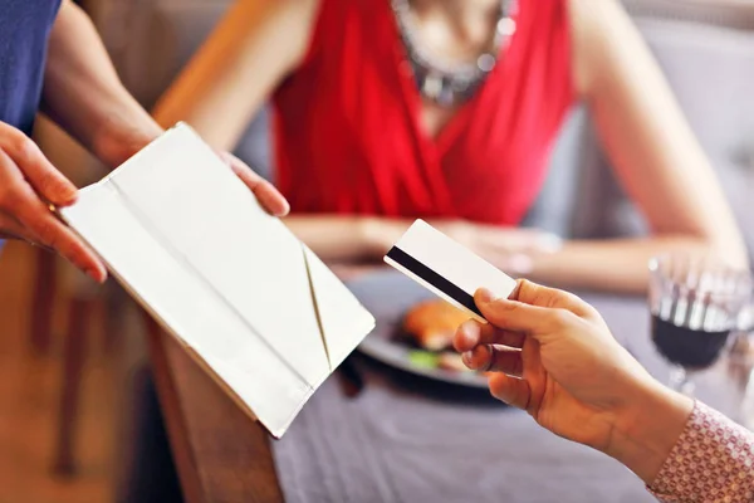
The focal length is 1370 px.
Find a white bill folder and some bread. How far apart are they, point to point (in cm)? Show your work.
White bill folder: pixel (223, 273), depth: about 104.2 cm
Bread: pixel (434, 323), depth: about 144.4 cm
Offset across the image: about 18.7 cm
Depth offset = 144.4 - 104.2 = 40.2 cm
Total distance = sqrt(offset across the image^2 + depth offset^2) = sqrt(18.7^2 + 40.2^2) = 44.3 cm
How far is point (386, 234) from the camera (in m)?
1.90
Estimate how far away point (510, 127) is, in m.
2.11
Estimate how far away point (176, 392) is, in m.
1.28
